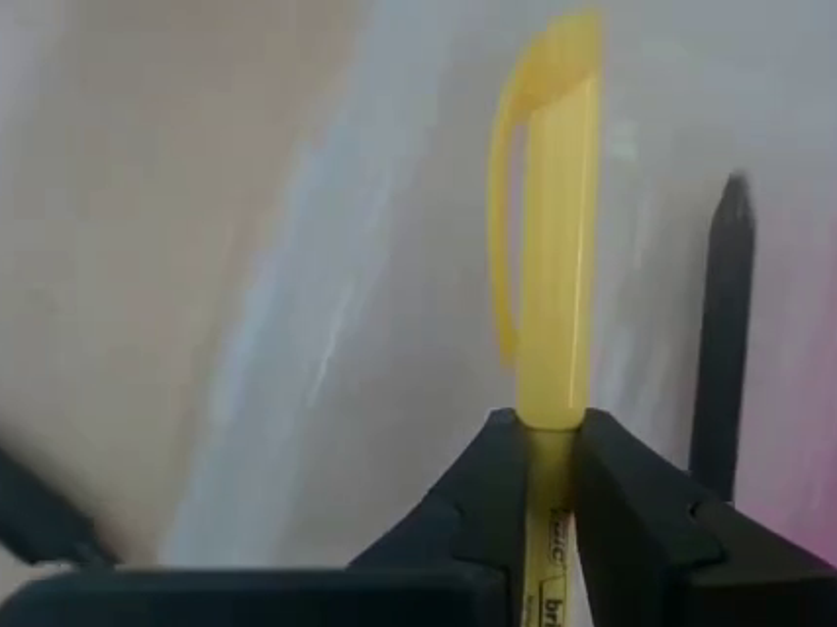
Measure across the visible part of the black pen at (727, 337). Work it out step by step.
True size ~ 1.1 cm
Opposite edges: (701, 335), (748, 339)
Size in the image = sqrt((748 - 701)**2 + (339 - 335)**2) = 47 px
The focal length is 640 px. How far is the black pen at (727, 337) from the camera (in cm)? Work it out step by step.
Depth = focal length * true size / size in the image = 640 * 1.1 / 47 = 15.0 cm
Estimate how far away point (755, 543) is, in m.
0.07
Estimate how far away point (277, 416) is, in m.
0.13
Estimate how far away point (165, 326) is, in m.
0.13
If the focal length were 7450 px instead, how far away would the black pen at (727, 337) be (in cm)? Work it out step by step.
Depth = focal length * true size / size in the image = 7450 * 1.1 / 47 = 174.4 cm
